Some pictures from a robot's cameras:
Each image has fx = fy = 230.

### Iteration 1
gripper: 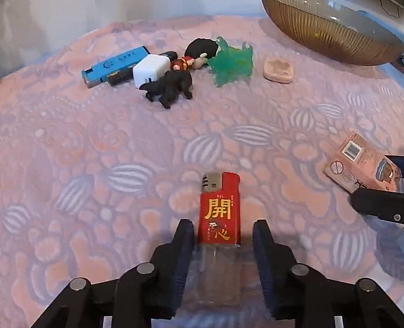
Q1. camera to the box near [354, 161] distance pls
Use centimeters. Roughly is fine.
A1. 13 centimetres from the camera.

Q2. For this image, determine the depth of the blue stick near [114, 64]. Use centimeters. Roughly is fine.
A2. Around 22 centimetres.

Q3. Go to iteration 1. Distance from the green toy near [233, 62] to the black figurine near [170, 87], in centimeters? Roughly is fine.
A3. 7 centimetres

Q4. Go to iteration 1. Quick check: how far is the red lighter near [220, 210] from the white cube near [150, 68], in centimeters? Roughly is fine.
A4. Roughly 14 centimetres in a straight line.


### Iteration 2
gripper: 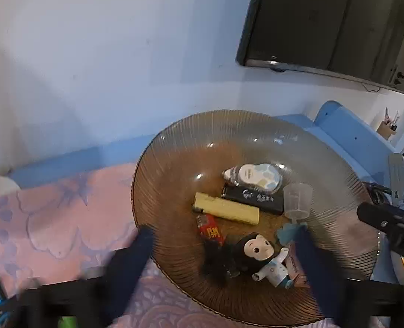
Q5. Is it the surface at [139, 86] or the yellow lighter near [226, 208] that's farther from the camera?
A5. The surface at [139, 86], it's more distant.

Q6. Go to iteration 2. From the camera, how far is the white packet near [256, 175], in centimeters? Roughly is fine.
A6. About 29 centimetres from the camera.

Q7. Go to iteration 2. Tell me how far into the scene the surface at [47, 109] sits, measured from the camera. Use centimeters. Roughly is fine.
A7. The depth is 25 centimetres.

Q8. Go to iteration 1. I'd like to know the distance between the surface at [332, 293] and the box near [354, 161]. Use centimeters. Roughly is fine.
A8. That's roughly 11 centimetres.

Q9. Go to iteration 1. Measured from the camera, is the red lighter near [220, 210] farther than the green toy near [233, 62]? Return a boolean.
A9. False

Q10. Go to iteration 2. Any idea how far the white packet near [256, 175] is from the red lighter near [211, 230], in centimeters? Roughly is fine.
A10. Just about 10 centimetres.

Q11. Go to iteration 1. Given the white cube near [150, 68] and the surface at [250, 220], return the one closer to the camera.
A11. The surface at [250, 220], I think.

